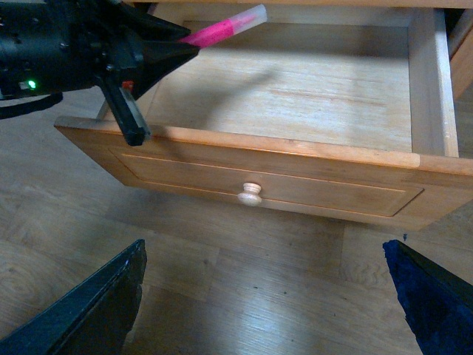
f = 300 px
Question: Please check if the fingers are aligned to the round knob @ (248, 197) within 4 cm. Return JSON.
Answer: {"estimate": false}

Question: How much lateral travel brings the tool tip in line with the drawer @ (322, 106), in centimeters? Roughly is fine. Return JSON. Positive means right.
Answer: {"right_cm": 10}

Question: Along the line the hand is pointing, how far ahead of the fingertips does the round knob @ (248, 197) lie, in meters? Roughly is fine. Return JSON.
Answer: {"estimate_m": 0.16}

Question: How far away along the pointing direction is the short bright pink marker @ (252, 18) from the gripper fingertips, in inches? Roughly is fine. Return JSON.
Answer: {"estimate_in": 11}

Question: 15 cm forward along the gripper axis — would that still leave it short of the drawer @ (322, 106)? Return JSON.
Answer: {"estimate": true}

